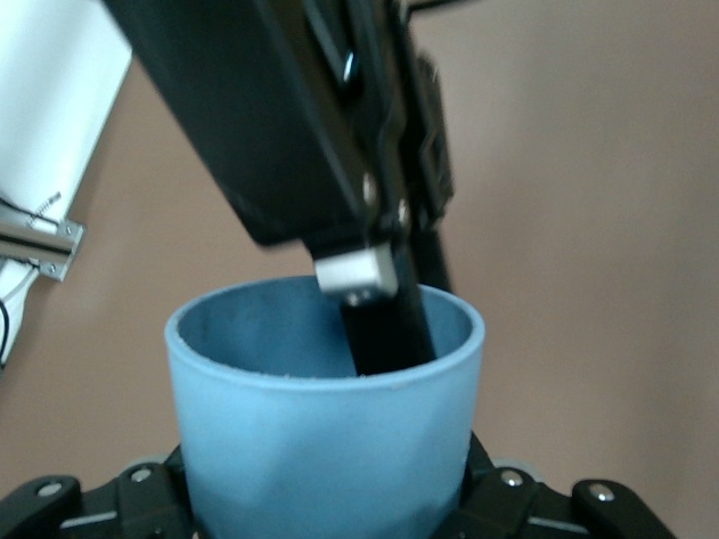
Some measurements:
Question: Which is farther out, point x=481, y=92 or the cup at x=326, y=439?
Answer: Point x=481, y=92.

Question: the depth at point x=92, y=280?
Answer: 60.8 cm.

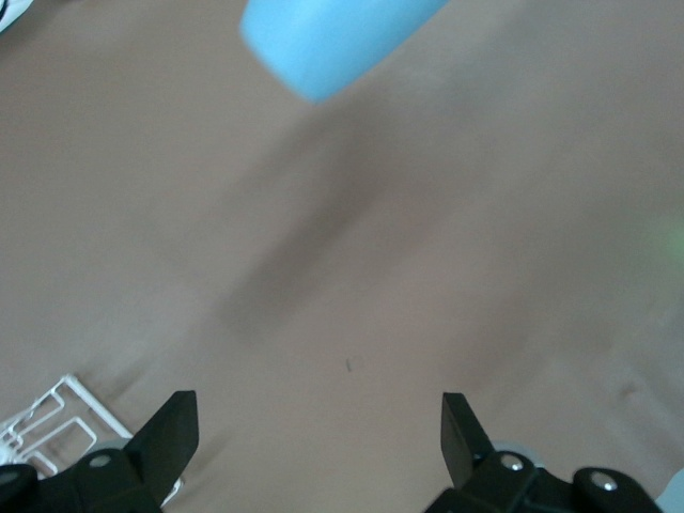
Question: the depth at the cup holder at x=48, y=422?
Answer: 58.5 cm.

